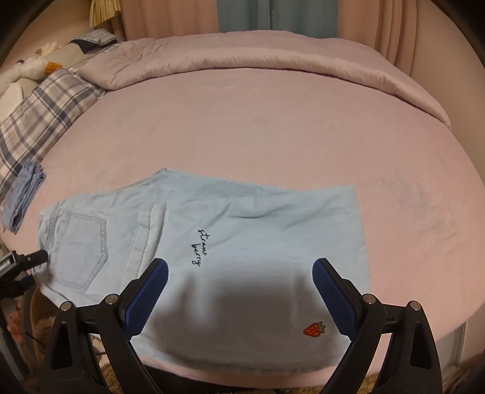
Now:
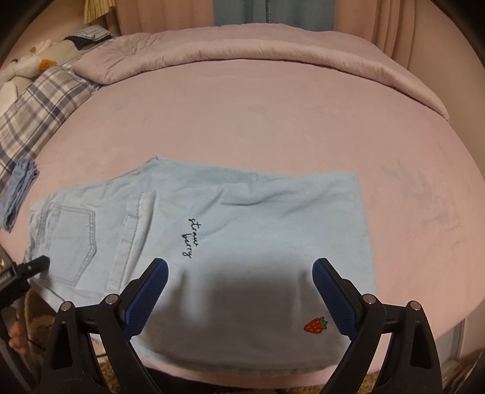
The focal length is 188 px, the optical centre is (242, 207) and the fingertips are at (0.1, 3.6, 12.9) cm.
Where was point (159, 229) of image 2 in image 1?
[169, 239]
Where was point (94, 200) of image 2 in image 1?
[104, 208]
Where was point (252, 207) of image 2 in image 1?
[256, 220]
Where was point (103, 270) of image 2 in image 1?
[114, 276]
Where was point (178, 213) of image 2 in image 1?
[187, 224]
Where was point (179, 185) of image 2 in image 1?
[188, 197]
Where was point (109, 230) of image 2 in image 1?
[120, 238]
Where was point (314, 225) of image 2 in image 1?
[312, 237]
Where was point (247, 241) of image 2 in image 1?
[251, 251]
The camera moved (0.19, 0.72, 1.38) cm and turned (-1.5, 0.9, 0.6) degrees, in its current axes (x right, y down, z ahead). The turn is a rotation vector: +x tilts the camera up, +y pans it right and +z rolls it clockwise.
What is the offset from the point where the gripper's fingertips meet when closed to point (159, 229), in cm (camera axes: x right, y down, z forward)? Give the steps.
In image 1: (169, 239)
Lens distortion: small
Without the rotation = (169, 239) rotated by (1.5, -0.9, -0.6) degrees = (166, 235)
Parallax in x = 166 - 159 = 7 px, too small to triangulate
Depth by eye ≈ 16.0 cm
Right of the camera ≈ -7.6 cm
Down from the camera ≈ 2.0 cm
From the fingertips = (right, down, depth) - fingertips = (-7.6, 2.0, 16.0) - (0.1, 3.6, 12.9) = (-7.7, -1.6, 3.1) cm
Would the fingertips close on that exact spot? no
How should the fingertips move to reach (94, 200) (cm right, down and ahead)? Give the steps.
In image 1: (104, 208)
Lens distortion: too large to triangulate
Depth by eye ≈ 17.7 cm
Right of the camera ≈ -17.9 cm
Down from the camera ≈ -0.9 cm
From the fingertips = (right, down, depth) - fingertips = (-17.9, -0.9, 17.7) - (0.1, 3.6, 12.9) = (-18.0, -4.5, 4.8) cm
Would the fingertips close on that exact spot? no
